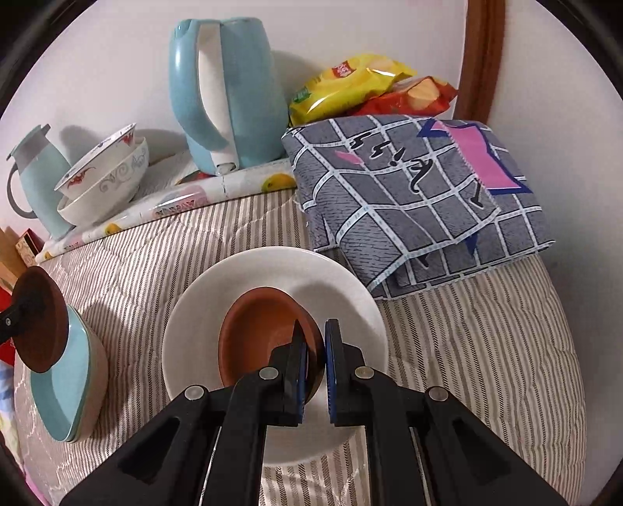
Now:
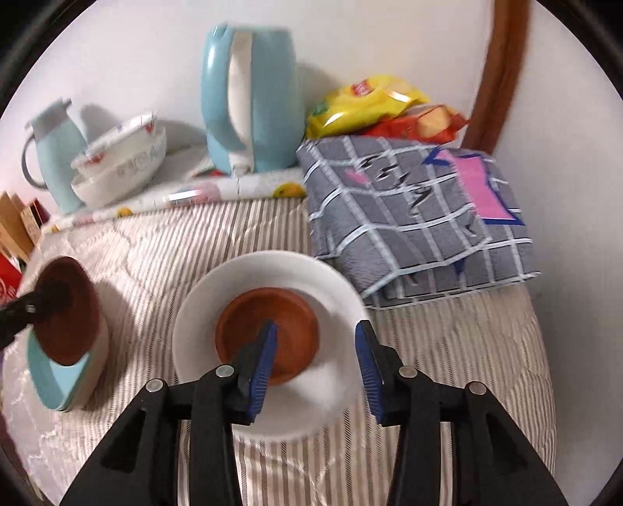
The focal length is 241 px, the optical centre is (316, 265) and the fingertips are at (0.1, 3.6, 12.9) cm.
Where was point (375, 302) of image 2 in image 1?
[386, 292]
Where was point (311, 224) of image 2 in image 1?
[305, 215]
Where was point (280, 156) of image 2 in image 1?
[266, 149]
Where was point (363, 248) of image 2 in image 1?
[365, 233]
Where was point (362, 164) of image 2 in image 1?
[352, 145]
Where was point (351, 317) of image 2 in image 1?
[360, 312]
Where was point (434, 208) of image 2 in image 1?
[437, 182]
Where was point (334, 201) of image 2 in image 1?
[326, 186]
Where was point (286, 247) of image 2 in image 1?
[281, 243]
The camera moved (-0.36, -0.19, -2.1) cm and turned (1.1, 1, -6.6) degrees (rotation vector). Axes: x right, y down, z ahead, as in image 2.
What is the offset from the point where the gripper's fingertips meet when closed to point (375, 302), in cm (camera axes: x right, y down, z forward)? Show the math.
In image 1: (386, 292)
Lens distortion: small
Corrected for the turn = (386, 292) rotated by (-1.1, -1, 6.6) degrees = (378, 304)
Shift in x = 378 - 375 = 3 px, too small to triangulate
Estimated depth: about 20.1 cm
Right of the camera: about 5.1 cm
Down from the camera: about 3.2 cm
From the fingertips = (right, down, depth) - fingertips = (5.1, 3.2, 20.1) - (0.1, 3.6, 12.9) = (5.0, -0.4, 7.2) cm
Is that point where the fingertips would close? no
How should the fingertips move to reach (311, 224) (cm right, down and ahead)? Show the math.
In image 1: (305, 215)
Lens distortion: small
Corrected for the turn = (305, 215) rotated by (-1.1, -1, 6.6) degrees = (306, 219)
Shift in x = 306 - 311 = -5 px, too small to triangulate
Estimated depth: about 23.0 cm
Right of the camera = (x - centre x) * depth / focal length = (311 - 316) * 23.0 / 241 = -0.5 cm
Down from the camera = (y - centre y) * depth / focal length = (224 - 265) * 23.0 / 241 = -3.9 cm
From the fingertips = (right, down, depth) - fingertips = (-0.5, -3.9, 23.0) - (0.1, 3.6, 12.9) = (-0.6, -7.5, 10.1) cm
Is that point where the fingertips would close? no
